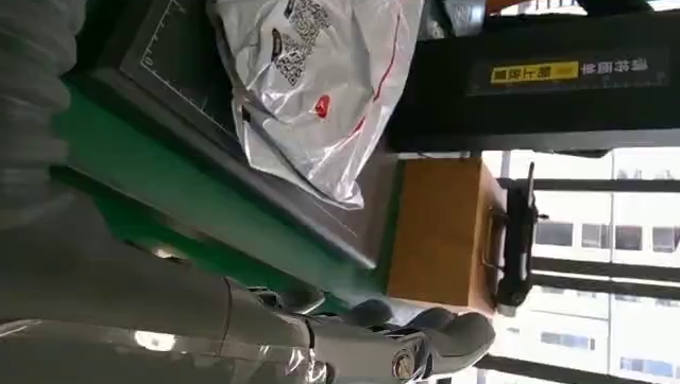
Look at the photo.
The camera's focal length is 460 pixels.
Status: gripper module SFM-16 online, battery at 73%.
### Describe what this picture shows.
A grey robotic hand reaches in beside a green and black work surface holding a shiny plastic mailing bag, with a brown box and bright windows beyond, all seen turned on its side.

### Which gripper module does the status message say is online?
The gripper module is SFM-16.

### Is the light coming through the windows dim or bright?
It is very bright, and the view outside looks washed out.

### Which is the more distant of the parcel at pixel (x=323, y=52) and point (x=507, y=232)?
Depth comparison of the parcel at pixel (x=323, y=52) and point (x=507, y=232): the farther is point (x=507, y=232).

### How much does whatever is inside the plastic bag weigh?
I can't tell the weight of the contents from a photo.

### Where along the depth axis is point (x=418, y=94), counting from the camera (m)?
Point (x=418, y=94) lies at roughly 0.554 m from the camera.

